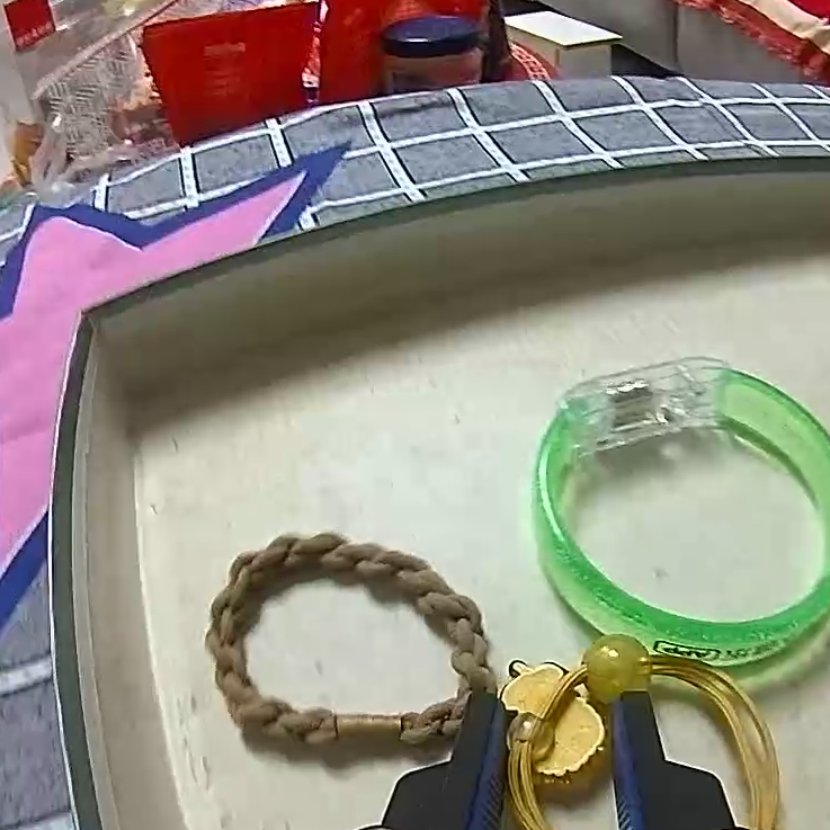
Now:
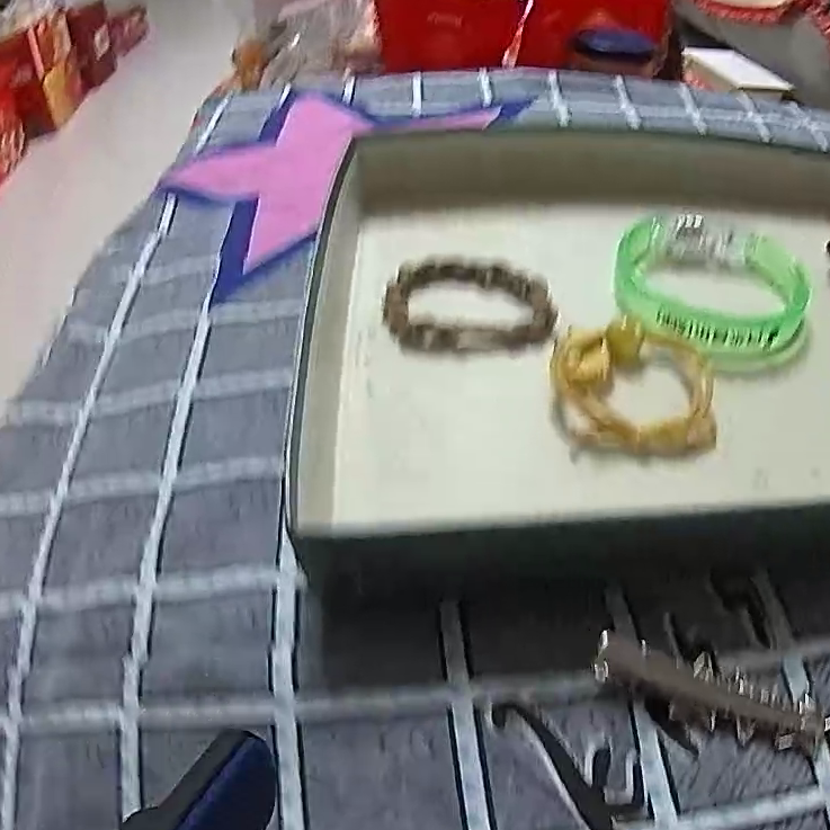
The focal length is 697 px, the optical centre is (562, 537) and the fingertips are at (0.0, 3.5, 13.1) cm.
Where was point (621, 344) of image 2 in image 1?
[606, 683]
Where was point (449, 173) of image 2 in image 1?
[247, 328]
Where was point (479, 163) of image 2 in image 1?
[287, 301]
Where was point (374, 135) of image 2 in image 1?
[116, 296]
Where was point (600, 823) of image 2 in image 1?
out of view
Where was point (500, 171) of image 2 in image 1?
[322, 303]
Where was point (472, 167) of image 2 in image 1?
[279, 309]
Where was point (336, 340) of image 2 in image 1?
[143, 736]
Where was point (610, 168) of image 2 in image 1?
[481, 258]
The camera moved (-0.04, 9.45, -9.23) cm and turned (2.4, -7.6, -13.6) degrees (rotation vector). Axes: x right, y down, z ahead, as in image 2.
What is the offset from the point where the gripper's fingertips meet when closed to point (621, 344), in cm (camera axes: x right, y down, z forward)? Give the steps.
Same point in image 1: (606, 683)
Lens distortion: small
With the camera's turn undone = (606, 683) rotated by (-2.4, 7.6, 13.6) degrees = (660, 733)
Shift in y = 733 − 344 = 389 px
Pixels from centre = 733 − 537 = 196 px
Depth = (focal length × move down − pixels from centre × move ahead) / shift = (697 × 9.45 − 196 × (-9.23)) / 389 = (6586.65 − (-1809.08)) / 389 = 8395.73 / 389 = 21.6 cm
Right of the camera ≈ 1.9 cm
Down from the camera ≈ -6.2 cm
From the fingertips = (right, down, depth) − fingertips = (1.9, -6.2, 21.6) − (0.0, 3.5, 13.1) = (1.9, -9.7, 8.5) cm
Between the fingers? no
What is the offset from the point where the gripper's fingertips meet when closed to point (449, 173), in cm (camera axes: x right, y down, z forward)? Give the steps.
Same point in image 1: (247, 328)
Lens distortion: too large to triangulate
Estimated depth ≈ 27.3 cm
Right of the camera ≈ -4.9 cm
Down from the camera ≈ -15.9 cm
From the fingertips = (right, down, depth) − fingertips = (-4.9, -15.9, 27.3) − (0.0, 3.5, 13.1) = (-4.9, -19.4, 14.2) cm
Between the fingers? no
